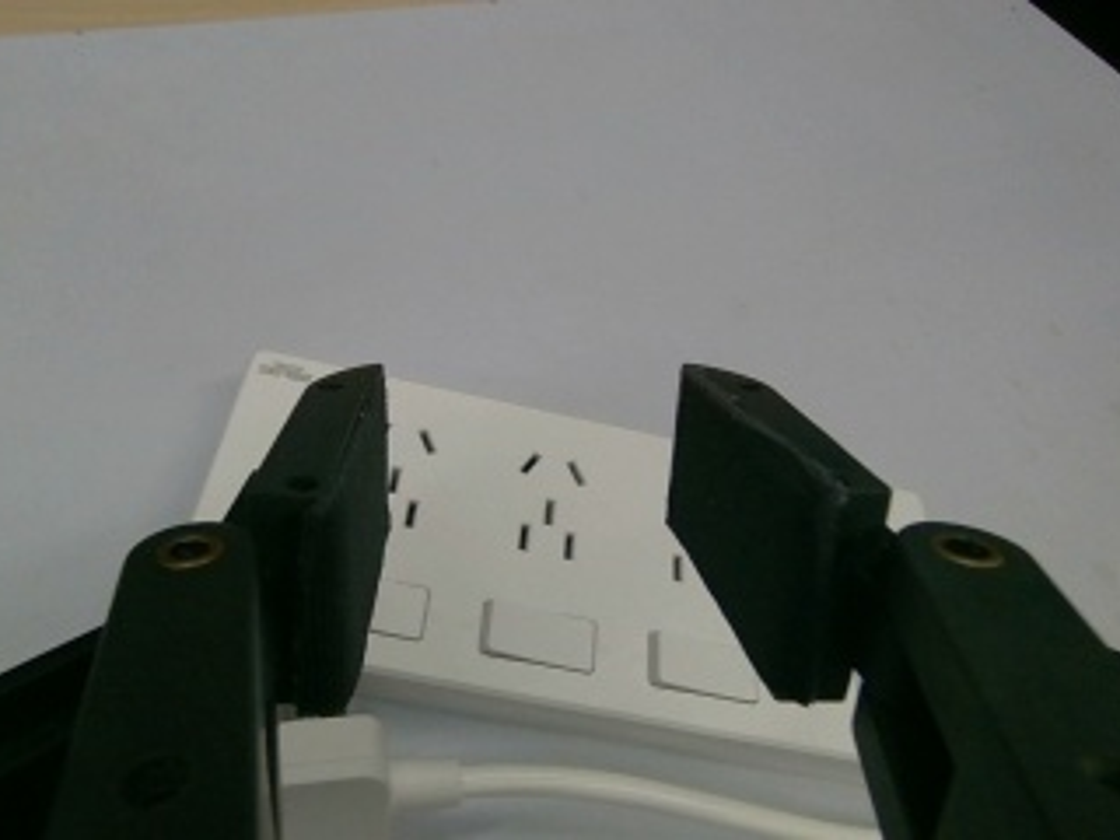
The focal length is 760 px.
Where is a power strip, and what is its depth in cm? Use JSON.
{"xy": [547, 621], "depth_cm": 19.4}
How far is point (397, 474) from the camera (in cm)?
21.0
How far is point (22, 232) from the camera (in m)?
0.261
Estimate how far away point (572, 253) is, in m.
0.304
